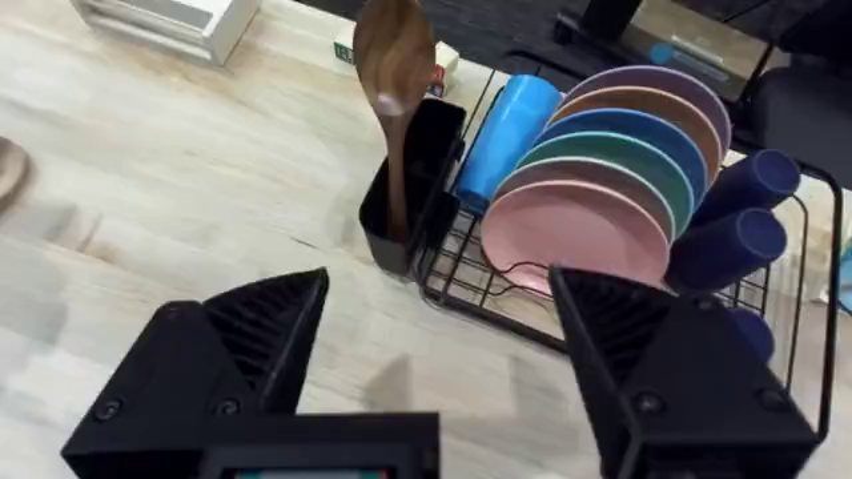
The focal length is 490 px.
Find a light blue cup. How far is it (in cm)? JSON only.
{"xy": [527, 101], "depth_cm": 52.5}
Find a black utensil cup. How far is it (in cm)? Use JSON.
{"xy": [433, 139], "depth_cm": 51.4}
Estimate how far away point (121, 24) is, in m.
0.603
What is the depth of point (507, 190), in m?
0.467
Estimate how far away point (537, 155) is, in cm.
46.0
